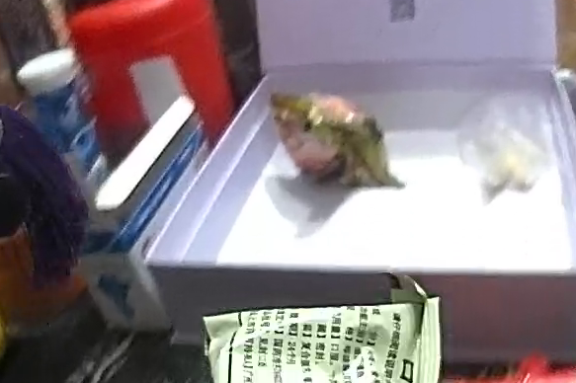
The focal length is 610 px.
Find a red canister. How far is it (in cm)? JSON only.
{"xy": [146, 49], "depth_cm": 35.8}
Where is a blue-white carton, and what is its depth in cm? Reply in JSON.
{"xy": [127, 289], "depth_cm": 32.0}
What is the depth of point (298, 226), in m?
0.39
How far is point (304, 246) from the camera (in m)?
0.38
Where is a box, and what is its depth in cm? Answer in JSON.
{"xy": [551, 247], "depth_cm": 34.0}
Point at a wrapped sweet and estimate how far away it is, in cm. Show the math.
Position in the image: (334, 143)
Endpoints: (282, 140), (383, 140)
Size in pixels = 383 - 282 = 101 px
Real size ≈ 6.7 cm
Distance from the camera = focal length · real size / size in pixels = 610 · 6.7 / 101 = 40.5 cm
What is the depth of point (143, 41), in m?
0.36
